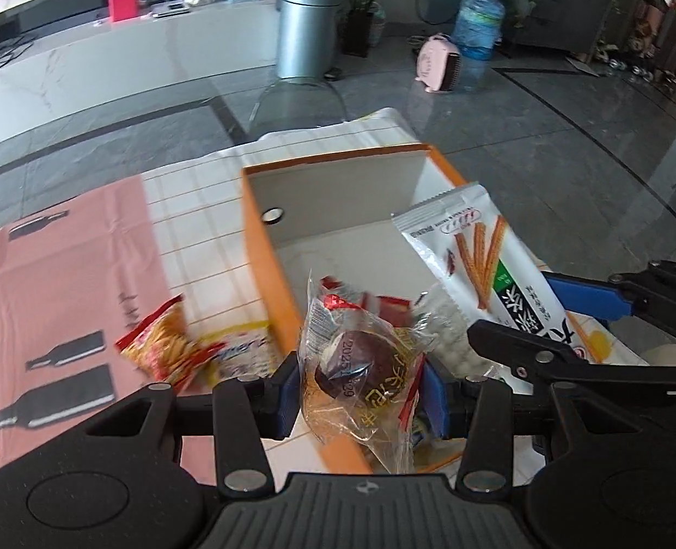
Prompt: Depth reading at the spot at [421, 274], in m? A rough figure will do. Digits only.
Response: 0.5

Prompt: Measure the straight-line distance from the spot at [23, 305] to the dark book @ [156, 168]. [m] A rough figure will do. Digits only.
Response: not visible

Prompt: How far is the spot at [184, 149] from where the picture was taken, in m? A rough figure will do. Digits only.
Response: 1.2

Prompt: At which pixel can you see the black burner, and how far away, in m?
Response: not found

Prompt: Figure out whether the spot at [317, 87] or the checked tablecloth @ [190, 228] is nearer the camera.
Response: checked tablecloth @ [190, 228]

